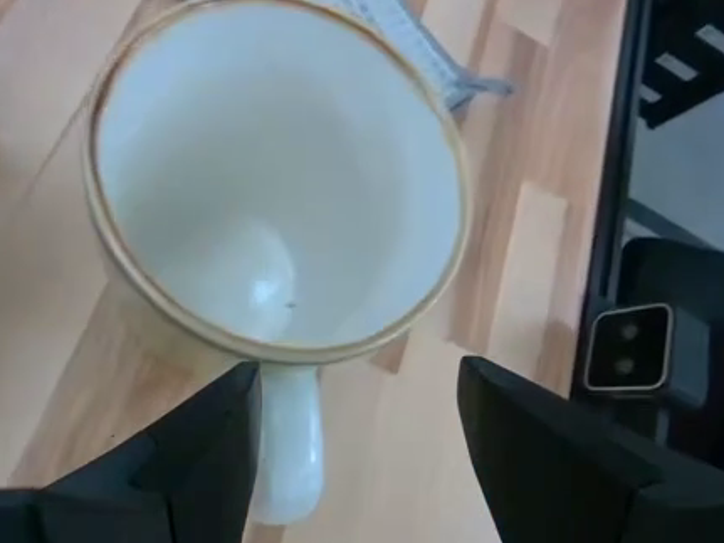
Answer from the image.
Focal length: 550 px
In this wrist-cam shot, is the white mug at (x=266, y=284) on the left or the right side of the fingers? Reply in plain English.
Horizontally, the white mug at (x=266, y=284) is offset from the gripper to the left.

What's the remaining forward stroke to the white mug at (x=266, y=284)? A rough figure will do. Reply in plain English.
In the pointing direction, the distance still to close between the jaws and the white mug at (x=266, y=284) is 11 centimeters.

